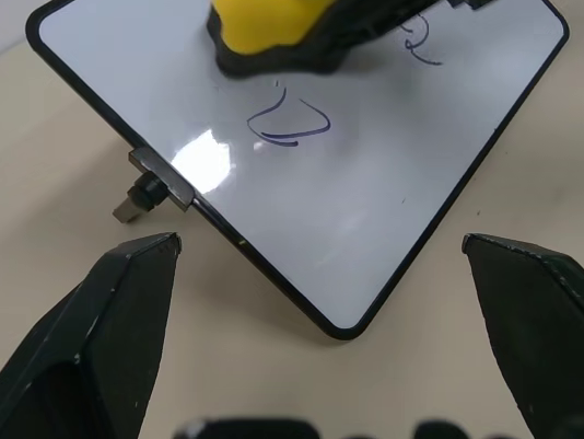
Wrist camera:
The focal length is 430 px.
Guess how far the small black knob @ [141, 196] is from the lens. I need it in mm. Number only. 173
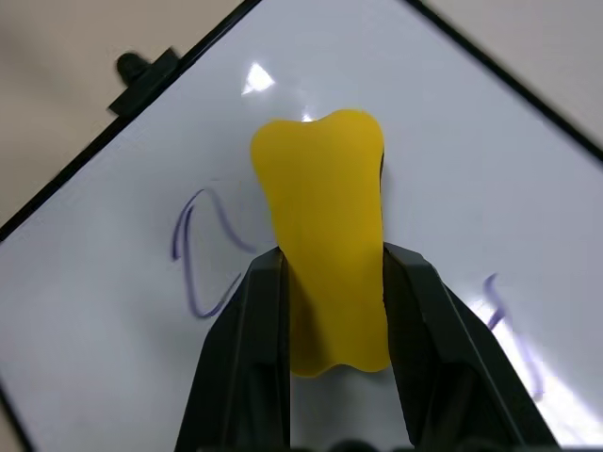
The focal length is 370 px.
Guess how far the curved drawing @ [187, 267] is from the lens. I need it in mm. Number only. 126
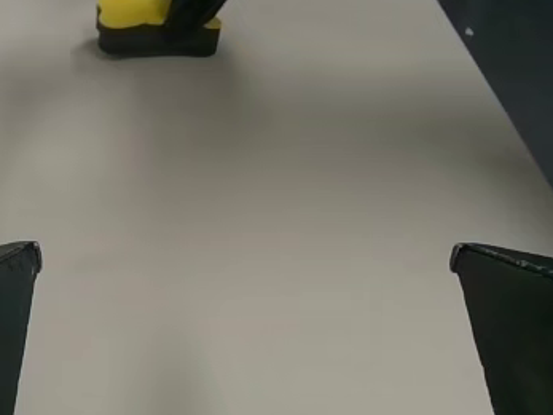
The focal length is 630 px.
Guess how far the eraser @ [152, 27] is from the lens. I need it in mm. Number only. 359
